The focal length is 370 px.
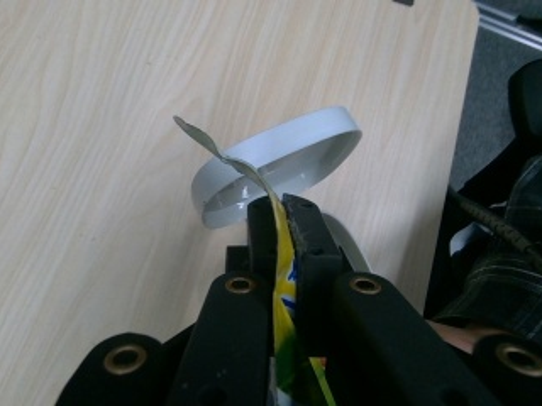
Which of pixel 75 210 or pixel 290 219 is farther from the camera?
pixel 75 210

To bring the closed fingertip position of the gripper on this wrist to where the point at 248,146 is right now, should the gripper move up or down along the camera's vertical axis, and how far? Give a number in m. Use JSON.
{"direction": "up", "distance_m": 0.027}

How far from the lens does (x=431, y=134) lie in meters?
0.354

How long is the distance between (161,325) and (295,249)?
226 mm

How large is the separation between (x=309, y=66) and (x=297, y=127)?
237mm

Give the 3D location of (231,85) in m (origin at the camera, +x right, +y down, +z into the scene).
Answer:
(-0.036, -0.106, 0.330)

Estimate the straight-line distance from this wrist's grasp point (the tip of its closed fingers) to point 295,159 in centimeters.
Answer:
7.0

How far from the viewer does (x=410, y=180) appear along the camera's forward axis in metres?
0.340

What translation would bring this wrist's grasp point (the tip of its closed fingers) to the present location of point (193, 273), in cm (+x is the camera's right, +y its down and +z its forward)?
(-6.3, 4.8, 17.5)

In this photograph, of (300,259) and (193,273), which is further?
(193,273)

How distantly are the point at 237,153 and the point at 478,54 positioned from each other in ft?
4.389

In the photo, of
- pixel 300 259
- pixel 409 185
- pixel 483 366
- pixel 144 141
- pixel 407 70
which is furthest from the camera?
pixel 407 70

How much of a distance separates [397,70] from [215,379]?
1.221 ft

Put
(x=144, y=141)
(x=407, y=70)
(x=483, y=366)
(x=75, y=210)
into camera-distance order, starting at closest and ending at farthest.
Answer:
1. (x=483, y=366)
2. (x=75, y=210)
3. (x=144, y=141)
4. (x=407, y=70)

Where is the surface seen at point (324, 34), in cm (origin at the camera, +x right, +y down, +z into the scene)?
(5.1, -16.3, 35.8)

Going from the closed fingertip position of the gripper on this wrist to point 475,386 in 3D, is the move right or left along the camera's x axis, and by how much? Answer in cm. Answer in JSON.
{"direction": "right", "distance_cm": 2.4}

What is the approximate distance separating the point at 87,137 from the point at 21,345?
0.550ft

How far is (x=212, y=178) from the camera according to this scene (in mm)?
118

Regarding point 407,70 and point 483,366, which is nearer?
point 483,366

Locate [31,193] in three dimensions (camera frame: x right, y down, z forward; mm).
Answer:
(-191, -7, 280)

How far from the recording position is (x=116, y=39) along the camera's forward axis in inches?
12.64

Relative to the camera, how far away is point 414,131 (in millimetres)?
352

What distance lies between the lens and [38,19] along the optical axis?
0.313m

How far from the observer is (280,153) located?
13.1 cm

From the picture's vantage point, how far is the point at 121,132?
30.3 centimetres

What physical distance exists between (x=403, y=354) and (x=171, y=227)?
25.9 cm

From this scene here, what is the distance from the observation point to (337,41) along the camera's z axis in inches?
14.15
